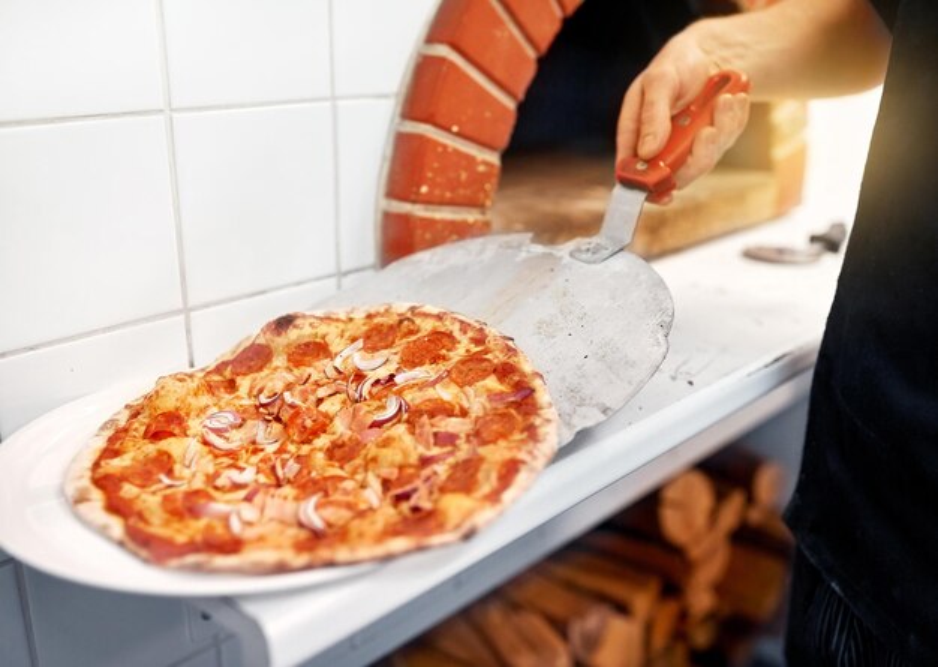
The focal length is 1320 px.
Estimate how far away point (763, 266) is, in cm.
139.8
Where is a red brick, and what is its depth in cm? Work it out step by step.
Location: (439, 173)
Edge pixels: (391, 162), (496, 186)
Size in the image = √((496 - 391)² + (186 - 162)²) = 108 px
Real size ≈ 9.3 cm
Distance from the camera = focal length × real size / size in the image = 1320 × 9.3 / 108 = 113.7 cm
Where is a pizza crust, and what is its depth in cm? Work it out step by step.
Location: (339, 552)
Edge pixels: (78, 516), (555, 435)
Size in the image = √((555 - 78)² + (516 - 435)²) = 484 px
Real size ≈ 29.5 cm
Distance from the camera = focal length × real size / size in the image = 1320 × 29.5 / 484 = 80.5 cm
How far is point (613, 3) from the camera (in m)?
1.65
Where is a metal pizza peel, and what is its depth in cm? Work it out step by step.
Location: (565, 288)
Edge pixels: (319, 306), (745, 87)
Size in the image = √((745 - 319)² + (306 - 87)²) = 479 px
Real size ≈ 36.2 cm
Distance from the camera = focal length × real size / size in the image = 1320 × 36.2 / 479 = 99.8 cm
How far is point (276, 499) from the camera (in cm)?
82.9
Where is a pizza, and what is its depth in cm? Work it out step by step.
Location: (322, 444)
Edge pixels: (66, 493), (547, 399)
Size in the image = √((547 - 66)² + (493 - 399)²) = 490 px
Real size ≈ 32.4 cm
Distance from the camera = focal length × real size / size in the image = 1320 × 32.4 / 490 = 87.3 cm
